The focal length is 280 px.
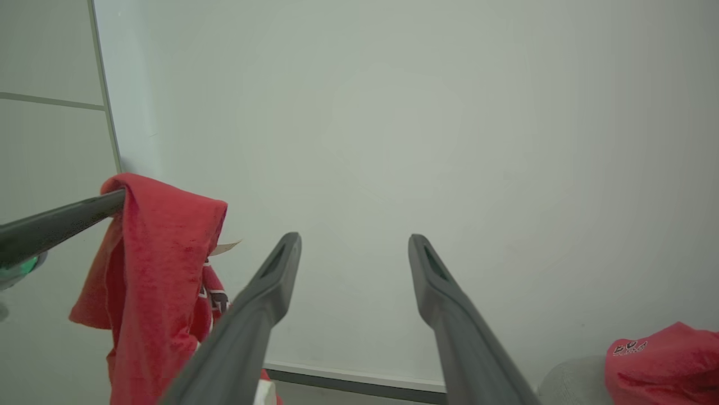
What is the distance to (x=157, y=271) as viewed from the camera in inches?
7.00

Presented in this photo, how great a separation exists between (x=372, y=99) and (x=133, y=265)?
0.588 metres

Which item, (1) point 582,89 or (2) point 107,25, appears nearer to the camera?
(1) point 582,89

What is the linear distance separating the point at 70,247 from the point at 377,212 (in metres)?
0.742

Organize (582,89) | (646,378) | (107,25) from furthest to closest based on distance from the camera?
(107,25) → (582,89) → (646,378)

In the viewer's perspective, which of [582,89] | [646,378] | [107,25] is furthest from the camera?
[107,25]

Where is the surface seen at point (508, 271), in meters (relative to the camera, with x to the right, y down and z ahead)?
(0.340, 0.107, 0.615)

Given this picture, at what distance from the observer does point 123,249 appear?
0.187m

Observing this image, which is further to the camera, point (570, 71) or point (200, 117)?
point (200, 117)

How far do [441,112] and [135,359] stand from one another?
628mm

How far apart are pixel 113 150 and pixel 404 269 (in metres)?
0.866

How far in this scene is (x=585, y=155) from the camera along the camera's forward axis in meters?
0.523

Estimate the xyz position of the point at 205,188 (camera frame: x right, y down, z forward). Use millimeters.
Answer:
(-474, -112, 849)

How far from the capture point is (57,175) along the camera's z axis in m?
0.620

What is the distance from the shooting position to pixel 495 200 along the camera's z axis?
0.594m

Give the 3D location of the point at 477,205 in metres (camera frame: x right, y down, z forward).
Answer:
(0.264, -0.043, 0.608)

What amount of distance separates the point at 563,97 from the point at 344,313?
2.332 feet

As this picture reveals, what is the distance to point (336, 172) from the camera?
70.2cm

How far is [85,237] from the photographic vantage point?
659 millimetres

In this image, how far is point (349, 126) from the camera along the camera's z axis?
26.29 inches

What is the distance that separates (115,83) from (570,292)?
4.343ft

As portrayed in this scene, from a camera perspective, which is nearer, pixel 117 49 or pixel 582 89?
pixel 582 89

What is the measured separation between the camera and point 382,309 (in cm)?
73.8
